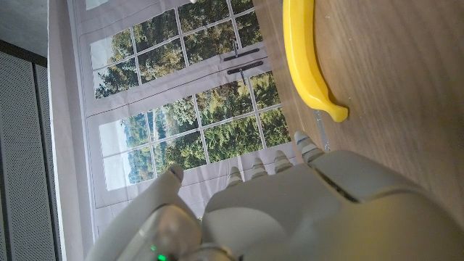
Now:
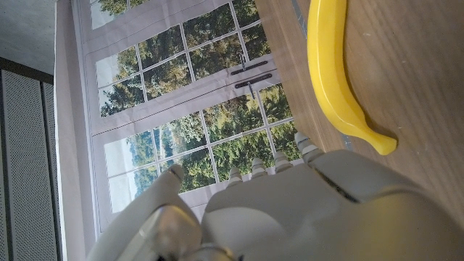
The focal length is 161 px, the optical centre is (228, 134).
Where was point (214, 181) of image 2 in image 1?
[204, 162]
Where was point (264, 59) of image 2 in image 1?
[256, 46]
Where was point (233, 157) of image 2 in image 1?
[224, 140]
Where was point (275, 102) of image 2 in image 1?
[265, 89]
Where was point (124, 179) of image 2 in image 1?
[118, 159]
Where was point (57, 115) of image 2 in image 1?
[51, 95]
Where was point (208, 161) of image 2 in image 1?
[199, 143]
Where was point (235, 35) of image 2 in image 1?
[229, 21]
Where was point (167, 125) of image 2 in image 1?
[161, 108]
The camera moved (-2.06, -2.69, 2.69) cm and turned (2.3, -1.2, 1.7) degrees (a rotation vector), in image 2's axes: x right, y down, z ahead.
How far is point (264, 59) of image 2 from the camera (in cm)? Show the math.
Match in image 1: (256, 46)
Lens distortion: small, but non-square pixels can throw off triangulation
Estimated depth ≈ 54.0 cm
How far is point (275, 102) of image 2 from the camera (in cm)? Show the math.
Match in image 1: (265, 89)
Lens distortion: small
With the camera's turn undone = (265, 89) rotated by (-2.3, 1.2, -1.7) degrees = (267, 95)
Disparity in x = 267 - 275 = -8 px, too small to triangulate
Estimated depth ≈ 51.9 cm
